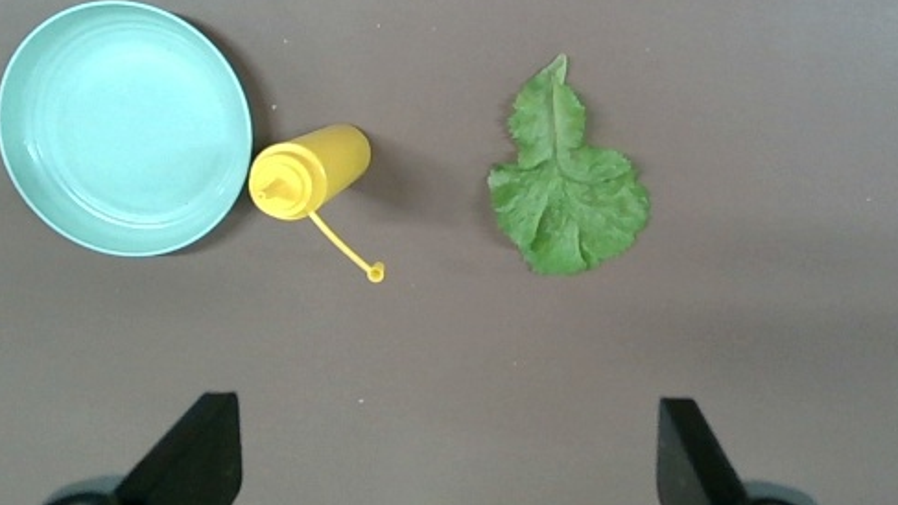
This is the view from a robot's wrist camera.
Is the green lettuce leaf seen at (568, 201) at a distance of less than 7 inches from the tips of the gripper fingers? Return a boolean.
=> false
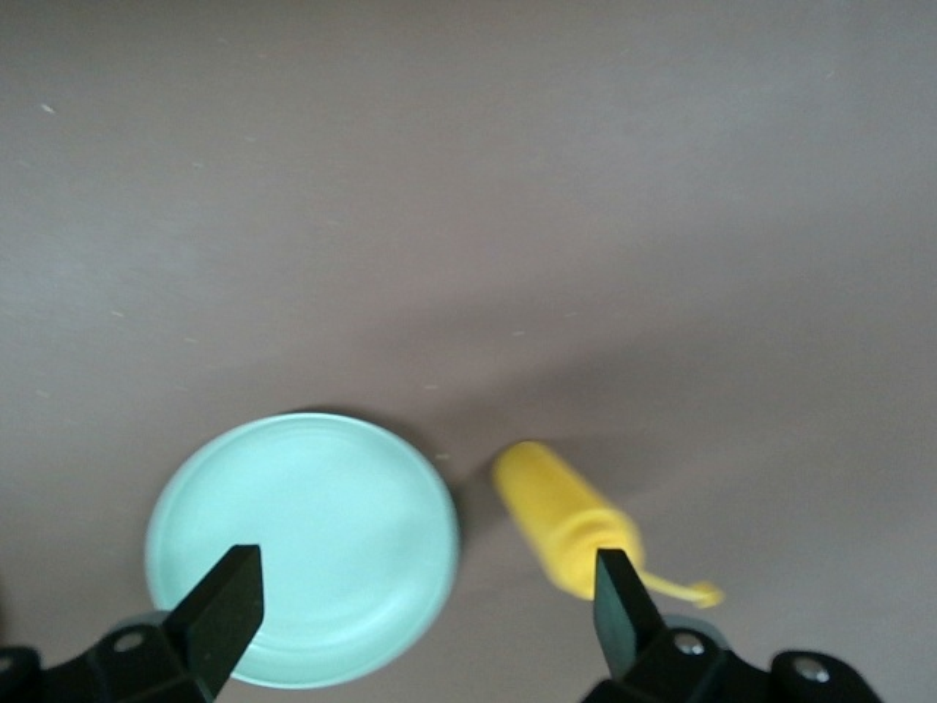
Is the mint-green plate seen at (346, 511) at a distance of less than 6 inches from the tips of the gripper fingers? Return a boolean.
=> false
